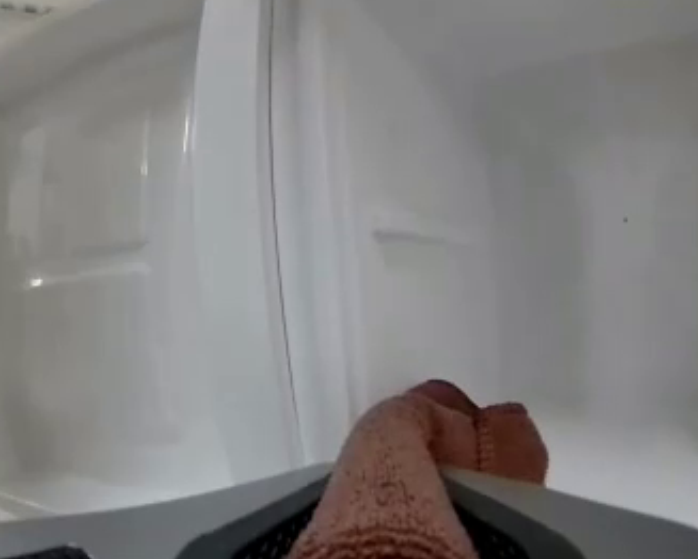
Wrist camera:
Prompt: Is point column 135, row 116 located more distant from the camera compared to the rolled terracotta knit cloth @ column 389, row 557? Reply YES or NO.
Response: YES.

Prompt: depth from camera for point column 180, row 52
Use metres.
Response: 0.167

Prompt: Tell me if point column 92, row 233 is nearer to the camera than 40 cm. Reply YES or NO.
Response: YES.

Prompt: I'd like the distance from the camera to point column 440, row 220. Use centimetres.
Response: 19.0

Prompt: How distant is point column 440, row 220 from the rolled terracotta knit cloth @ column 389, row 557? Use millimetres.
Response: 175

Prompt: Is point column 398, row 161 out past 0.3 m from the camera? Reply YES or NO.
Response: NO.

